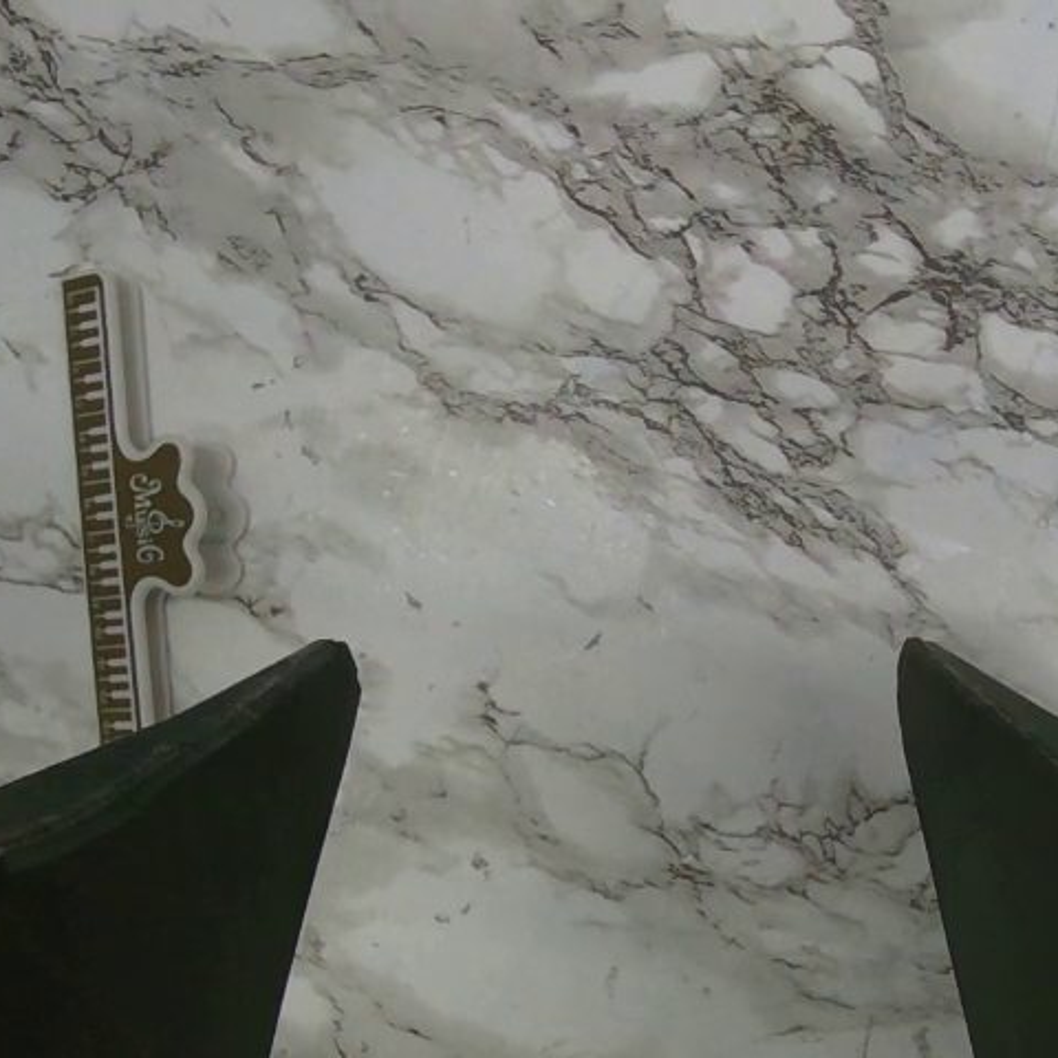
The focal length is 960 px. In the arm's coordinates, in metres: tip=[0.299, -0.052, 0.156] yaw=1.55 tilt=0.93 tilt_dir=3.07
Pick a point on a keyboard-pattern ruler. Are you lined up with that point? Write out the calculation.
Keyboard-pattern ruler: at (157, 508)
Going straight down, the gripper lands at: (611, 626)
Offset right in the image ~ -0.128 m
Offset up in the image ~ 0.034 m
Image right, in the arm's axes = (cos(yaw), sin(yaw)) = (cos(1.55), sin(1.55)) = (0.021, 1.000)
Image up, in the arm's axes = (-sin(yaw), cos(yaw)) = (-1.000, 0.021)
Move = offset right * image right + offset up * image up = -0.128 * (0.021, 1.000) + 0.034 * (-1.000, 0.021) = (-0.037, -0.127) m
Goal = tip + move = (0.299, -0.052) + (-0.037, -0.127) = (0.262, -0.179) m
Length of the move = sqrt((-0.037)**2 + (-0.127)**2) = 0.132 m
Lined up (within 0.02 m)? 0.132 >= 0.02, so no
